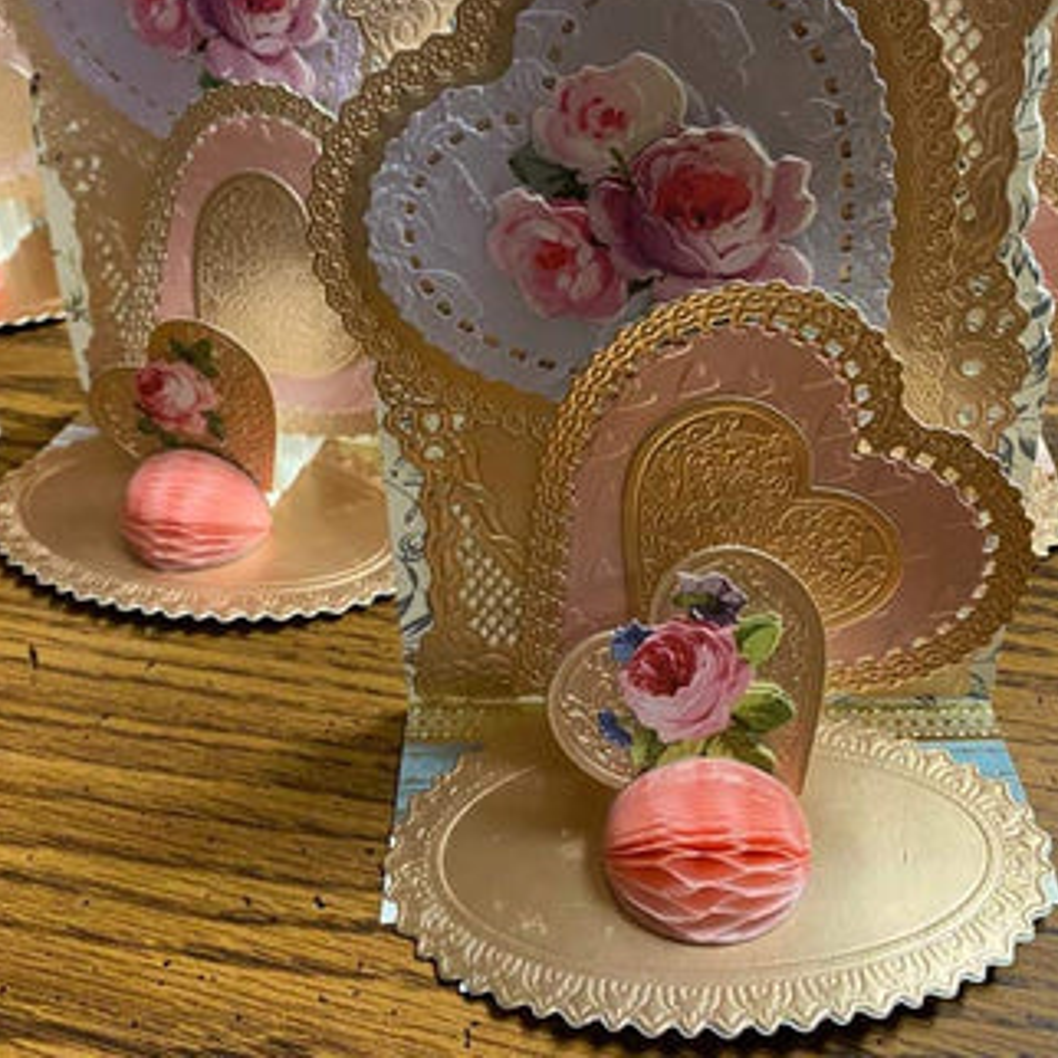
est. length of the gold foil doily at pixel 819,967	131 mm
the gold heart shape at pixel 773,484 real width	100 mm
